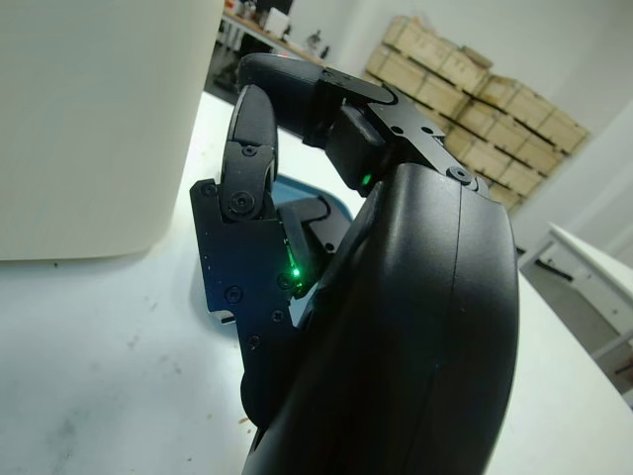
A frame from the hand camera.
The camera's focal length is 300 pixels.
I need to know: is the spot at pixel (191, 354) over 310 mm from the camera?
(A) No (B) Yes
A
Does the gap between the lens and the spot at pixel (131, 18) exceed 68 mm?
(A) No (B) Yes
B
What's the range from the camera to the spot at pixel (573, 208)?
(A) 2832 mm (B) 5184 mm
A
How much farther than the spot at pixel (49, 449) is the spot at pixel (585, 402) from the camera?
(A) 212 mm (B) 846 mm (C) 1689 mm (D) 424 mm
A
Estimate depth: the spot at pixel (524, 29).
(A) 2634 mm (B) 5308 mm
A
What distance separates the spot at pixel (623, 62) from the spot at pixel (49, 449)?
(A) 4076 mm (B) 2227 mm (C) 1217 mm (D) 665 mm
A
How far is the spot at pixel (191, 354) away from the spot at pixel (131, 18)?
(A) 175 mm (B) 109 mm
A
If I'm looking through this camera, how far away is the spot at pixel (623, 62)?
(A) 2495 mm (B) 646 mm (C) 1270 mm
A
